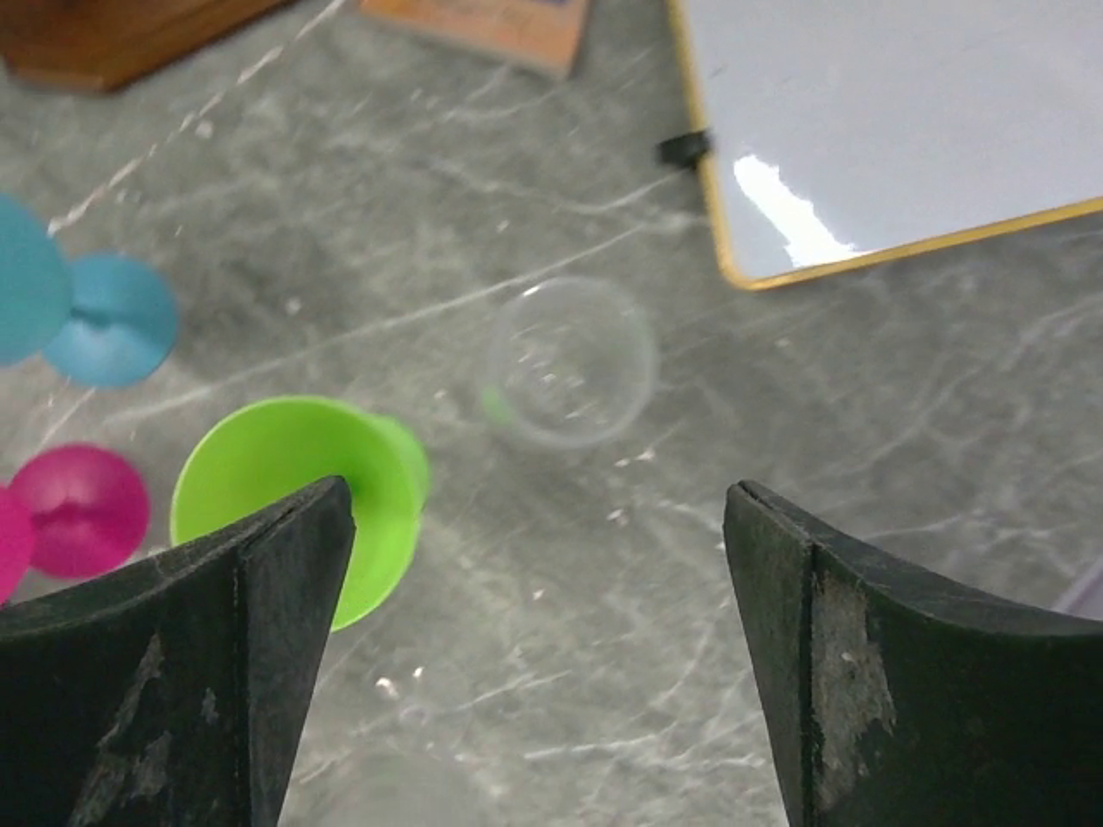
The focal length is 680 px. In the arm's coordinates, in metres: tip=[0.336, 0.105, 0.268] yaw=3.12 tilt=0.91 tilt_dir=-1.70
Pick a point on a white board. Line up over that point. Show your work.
White board: at (883, 130)
Spot straight below the gripper: (500, 443)
Gap right in the picture ≈ 0.199 m
Gap up in the picture ≈ 0.171 m
Picture right, in the arm's axes = (cos(yaw), sin(yaw)) = (cos(3.12), sin(3.12)) = (-1.000, 0.022)
Picture up, in the arm's axes = (-sin(yaw), cos(yaw)) = (-0.022, -1.000)
Move = gap right × picture right + gap up × picture up = 0.199 × (-1.000, 0.022) + 0.171 × (-0.022, -1.000) = (-0.203, -0.167) m
New position = tip + move = (0.336, 0.105) + (-0.203, -0.167) = (0.133, -0.062) m
Distance to move = √((-0.203)² + (-0.167)²) = 0.263 m
Lined up before the move (within 0.02 m)? 0.263 ≥ 0.02, so no
